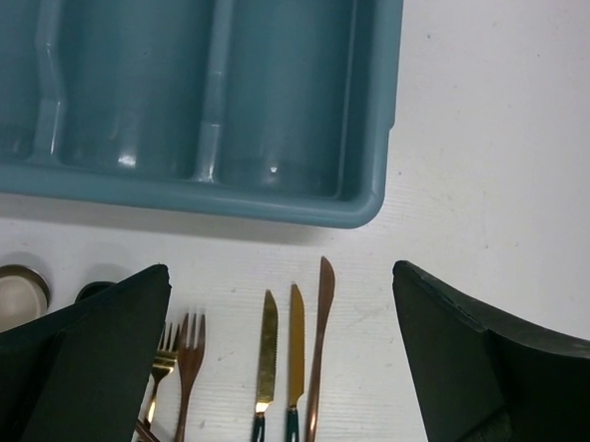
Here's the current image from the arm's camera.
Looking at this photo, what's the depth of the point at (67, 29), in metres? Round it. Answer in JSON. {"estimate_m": 0.29}
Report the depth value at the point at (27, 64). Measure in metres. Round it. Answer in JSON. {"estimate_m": 0.33}
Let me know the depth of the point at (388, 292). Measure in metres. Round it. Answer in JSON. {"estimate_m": 0.39}
